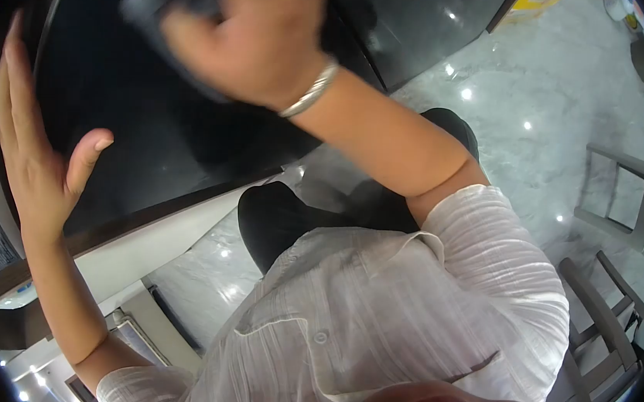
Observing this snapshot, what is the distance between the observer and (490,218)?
182 millimetres

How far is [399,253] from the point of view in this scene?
0.686 feet

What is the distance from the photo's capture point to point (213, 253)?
1276mm

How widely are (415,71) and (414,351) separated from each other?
0.791m

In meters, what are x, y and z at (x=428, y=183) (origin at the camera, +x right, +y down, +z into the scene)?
(0.110, -0.017, 0.230)

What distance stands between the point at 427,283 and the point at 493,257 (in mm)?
63

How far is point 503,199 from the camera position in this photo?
0.198m

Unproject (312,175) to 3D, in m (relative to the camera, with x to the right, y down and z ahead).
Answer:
(-0.034, -0.088, 0.838)

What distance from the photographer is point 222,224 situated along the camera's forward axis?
1200 millimetres

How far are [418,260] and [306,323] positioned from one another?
0.116m

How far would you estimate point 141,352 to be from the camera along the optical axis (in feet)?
4.743

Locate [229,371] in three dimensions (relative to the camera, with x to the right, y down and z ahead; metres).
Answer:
(-0.086, 0.159, 0.167)

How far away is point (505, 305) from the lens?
0.130 m

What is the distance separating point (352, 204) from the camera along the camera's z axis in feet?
2.906

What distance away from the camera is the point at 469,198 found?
0.666 feet

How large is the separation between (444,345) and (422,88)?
2.513 ft

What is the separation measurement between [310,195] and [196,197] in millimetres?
415
